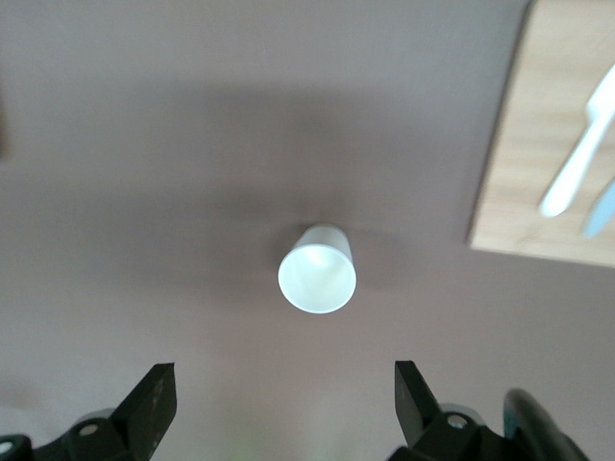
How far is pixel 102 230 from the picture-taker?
47.0 cm

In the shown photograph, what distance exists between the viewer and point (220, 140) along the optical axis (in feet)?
1.33

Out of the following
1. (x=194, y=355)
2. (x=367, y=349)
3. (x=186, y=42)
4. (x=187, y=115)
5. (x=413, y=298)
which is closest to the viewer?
(x=186, y=42)

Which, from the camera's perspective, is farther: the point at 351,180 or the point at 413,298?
the point at 413,298

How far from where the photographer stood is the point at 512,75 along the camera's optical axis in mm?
343

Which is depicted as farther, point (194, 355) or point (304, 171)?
point (194, 355)

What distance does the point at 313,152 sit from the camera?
1.305ft

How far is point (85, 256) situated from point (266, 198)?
0.27 meters

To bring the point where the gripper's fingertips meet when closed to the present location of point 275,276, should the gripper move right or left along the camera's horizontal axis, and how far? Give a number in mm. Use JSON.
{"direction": "left", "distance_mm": 32}

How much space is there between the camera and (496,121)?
0.36m

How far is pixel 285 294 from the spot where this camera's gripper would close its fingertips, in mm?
210

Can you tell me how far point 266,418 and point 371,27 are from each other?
53.1 centimetres

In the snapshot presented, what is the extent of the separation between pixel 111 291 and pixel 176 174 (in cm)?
20.3

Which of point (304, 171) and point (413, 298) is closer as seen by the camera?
point (304, 171)

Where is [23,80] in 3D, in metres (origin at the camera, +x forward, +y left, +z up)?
(0.410, 0.318, 0.169)

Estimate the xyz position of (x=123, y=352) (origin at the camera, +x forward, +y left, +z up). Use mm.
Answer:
(545, 275, -179)

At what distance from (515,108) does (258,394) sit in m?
0.48

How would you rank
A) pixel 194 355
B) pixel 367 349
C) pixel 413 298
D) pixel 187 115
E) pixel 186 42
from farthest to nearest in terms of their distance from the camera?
pixel 194 355 → pixel 367 349 → pixel 413 298 → pixel 187 115 → pixel 186 42

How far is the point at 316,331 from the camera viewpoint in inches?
19.10

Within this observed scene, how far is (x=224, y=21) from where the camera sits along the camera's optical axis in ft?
1.18

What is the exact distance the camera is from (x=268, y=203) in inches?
16.80

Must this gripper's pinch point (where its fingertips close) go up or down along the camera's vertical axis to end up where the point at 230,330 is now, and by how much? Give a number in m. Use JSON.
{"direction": "down", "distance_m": 0.074}

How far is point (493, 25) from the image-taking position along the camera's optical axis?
1.092 feet

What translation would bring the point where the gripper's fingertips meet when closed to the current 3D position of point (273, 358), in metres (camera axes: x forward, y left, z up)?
(0.347, 0.039, -0.115)

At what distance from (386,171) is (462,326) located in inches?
8.51

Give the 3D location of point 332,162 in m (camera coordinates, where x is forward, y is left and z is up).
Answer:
(0.400, -0.025, 0.074)

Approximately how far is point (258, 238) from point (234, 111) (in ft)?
0.48
